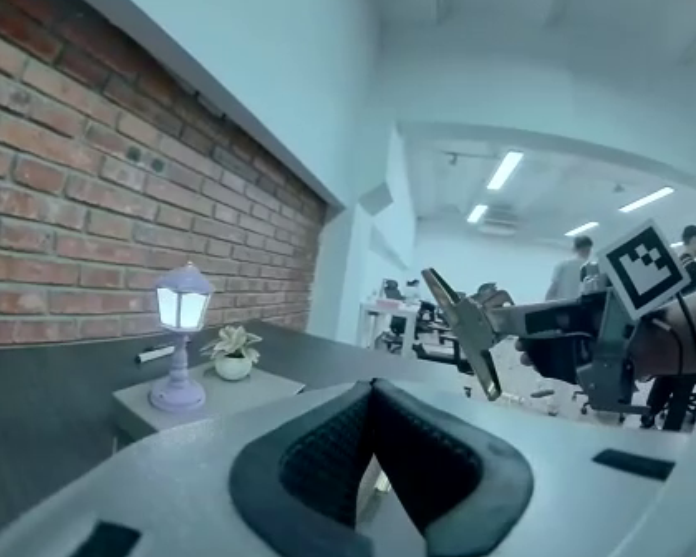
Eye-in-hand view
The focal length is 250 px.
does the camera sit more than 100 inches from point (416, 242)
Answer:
Yes.
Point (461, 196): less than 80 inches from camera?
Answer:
No.
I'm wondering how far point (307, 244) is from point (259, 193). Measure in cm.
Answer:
Approx. 49.2 centimeters.
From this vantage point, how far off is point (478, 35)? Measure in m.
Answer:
Approx. 1.302 meters.
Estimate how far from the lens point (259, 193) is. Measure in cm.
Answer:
Approx. 93.0 centimeters.
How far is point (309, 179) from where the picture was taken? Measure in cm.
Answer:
Approx. 111.9 centimeters.
